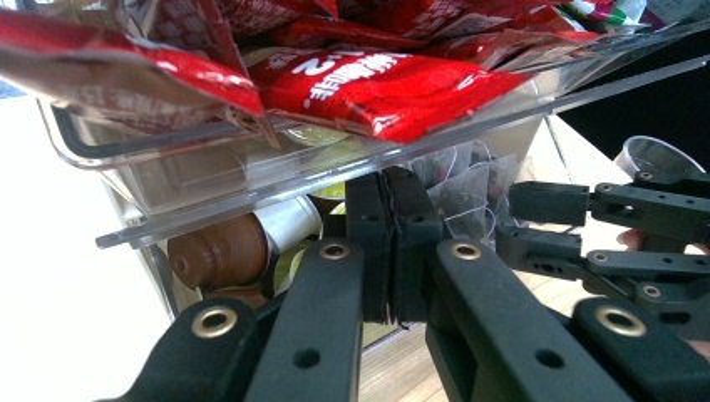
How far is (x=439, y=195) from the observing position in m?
0.240

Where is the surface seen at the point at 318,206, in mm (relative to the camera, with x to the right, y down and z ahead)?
(-20, 3, 198)

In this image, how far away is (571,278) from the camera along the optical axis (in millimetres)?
173

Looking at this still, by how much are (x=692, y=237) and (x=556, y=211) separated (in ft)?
0.191

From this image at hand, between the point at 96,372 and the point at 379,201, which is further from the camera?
the point at 96,372

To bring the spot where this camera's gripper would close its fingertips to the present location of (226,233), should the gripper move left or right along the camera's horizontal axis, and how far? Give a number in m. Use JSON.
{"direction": "left", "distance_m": 0.073}

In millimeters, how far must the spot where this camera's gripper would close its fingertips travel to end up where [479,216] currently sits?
155

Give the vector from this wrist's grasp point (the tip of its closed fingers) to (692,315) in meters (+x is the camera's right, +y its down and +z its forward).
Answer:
(0.115, 0.035, 0.019)

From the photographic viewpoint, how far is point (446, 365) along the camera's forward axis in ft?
0.238

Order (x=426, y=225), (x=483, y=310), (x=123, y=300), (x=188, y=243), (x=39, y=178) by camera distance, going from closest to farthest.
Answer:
(x=483, y=310), (x=426, y=225), (x=188, y=243), (x=123, y=300), (x=39, y=178)

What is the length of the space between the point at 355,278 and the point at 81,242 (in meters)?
0.267

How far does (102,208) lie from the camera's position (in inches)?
10.66

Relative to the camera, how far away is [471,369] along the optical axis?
0.225 feet

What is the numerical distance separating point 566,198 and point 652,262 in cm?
5.6

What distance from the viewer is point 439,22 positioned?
7.4cm

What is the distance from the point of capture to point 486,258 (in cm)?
7.4

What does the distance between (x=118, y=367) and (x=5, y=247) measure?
0.118 metres

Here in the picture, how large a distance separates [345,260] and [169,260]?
13.4cm

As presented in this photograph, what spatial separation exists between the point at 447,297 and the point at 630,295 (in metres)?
0.125

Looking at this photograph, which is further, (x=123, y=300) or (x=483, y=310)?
(x=123, y=300)

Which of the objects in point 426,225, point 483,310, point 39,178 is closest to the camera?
point 483,310

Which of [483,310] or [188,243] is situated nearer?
[483,310]

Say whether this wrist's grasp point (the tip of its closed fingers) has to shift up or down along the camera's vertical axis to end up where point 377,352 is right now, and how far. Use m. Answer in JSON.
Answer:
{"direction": "down", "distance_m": 0.096}

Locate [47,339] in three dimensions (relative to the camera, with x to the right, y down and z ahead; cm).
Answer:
(-18.3, 8.2, 21.5)

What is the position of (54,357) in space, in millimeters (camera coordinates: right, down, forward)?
(-175, 91, 210)

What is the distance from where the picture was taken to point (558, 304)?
0.298 m

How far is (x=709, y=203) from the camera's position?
168mm
